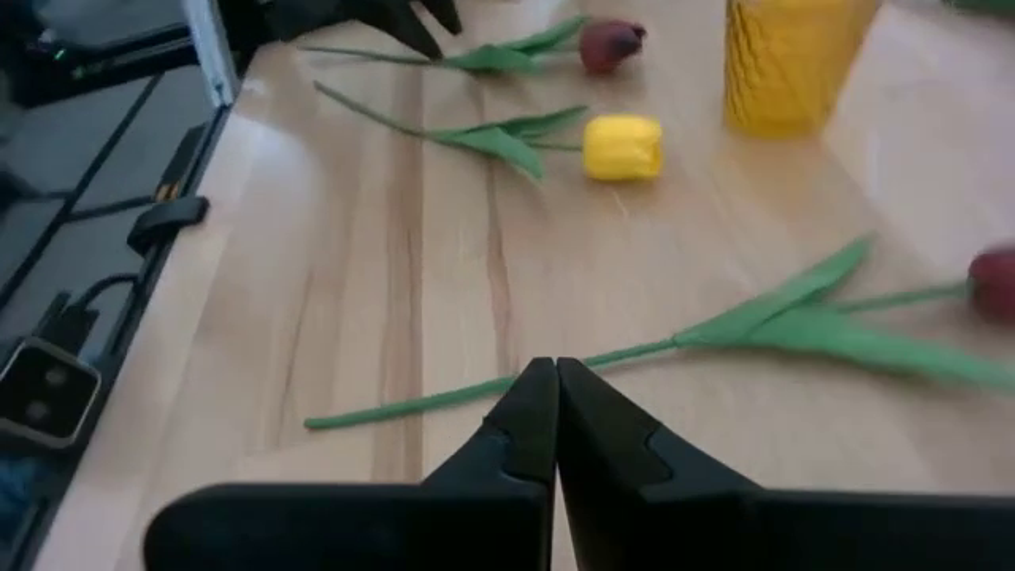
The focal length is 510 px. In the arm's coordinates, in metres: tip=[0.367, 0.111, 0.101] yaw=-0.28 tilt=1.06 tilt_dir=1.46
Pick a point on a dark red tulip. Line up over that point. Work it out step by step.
Dark red tulip: pixel (611, 37)
Spot straight below the gripper: (620, 515)
Offset right in the image ≈ 0.035 m
Offset up in the image ≈ 0.293 m
Image right, in the arm's axes = (cos(yaw), sin(yaw)) = (cos(-0.28), sin(-0.28)) = (0.961, -0.276)
Image up, in the arm's axes = (-sin(yaw), cos(yaw)) = (0.276, 0.961)
Move = offset right × image right + offset up × image up = 0.035 × (0.961, -0.276) + 0.293 × (0.276, 0.961) = (0.115, 0.272) m
Target = tip + move = (0.367, 0.111) + (0.115, 0.272) = (0.482, 0.383) m
Distance to move = √(0.115² + 0.272²) = 0.295 m
Lined up before moving (within 0.02 m)? 0.295 ≥ 0.02, so no
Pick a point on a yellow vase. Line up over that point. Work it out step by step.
Yellow vase: pixel (795, 38)
Spot straight below the gripper: (620, 515)
Offset right in the image ≈ 0.117 m
Offset up in the image ≈ 0.198 m
Image right, in the arm's axes = (cos(yaw), sin(yaw)) = (cos(-0.28), sin(-0.28)) = (0.961, -0.276)
Image up, in the arm's axes = (-sin(yaw), cos(yaw)) = (0.276, 0.961)
Move = offset right × image right + offset up × image up = 0.117 × (0.961, -0.276) + 0.198 × (0.276, 0.961) = (0.167, 0.158) m
Target = tip + move = (0.367, 0.111) + (0.167, 0.158) = (0.534, 0.269) m
Distance to move = √(0.167² + 0.158²) = 0.230 m
Lined up before moving (within 0.02 m)? 0.230 ≥ 0.02, so no
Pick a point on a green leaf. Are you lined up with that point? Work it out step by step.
Green leaf: pixel (541, 42)
Spot straight below the gripper: (620, 515)
Offset right in the image ≈ -0.014 m
Offset up in the image ≈ 0.332 m
Image right, in the arm's axes = (cos(yaw), sin(yaw)) = (cos(-0.28), sin(-0.28)) = (0.961, -0.276)
Image up, in the arm's axes = (-sin(yaw), cos(yaw)) = (0.276, 0.961)
Move = offset right × image right + offset up × image up = -0.014 × (0.961, -0.276) + 0.332 × (0.276, 0.961) = (0.078, 0.323) m
Target = tip + move = (0.367, 0.111) + (0.078, 0.323) = (0.445, 0.434) m
Distance to move = √(0.078² + 0.323²) = 0.332 m
Lined up (within 0.02 m)? 0.332 ≥ 0.02, so no
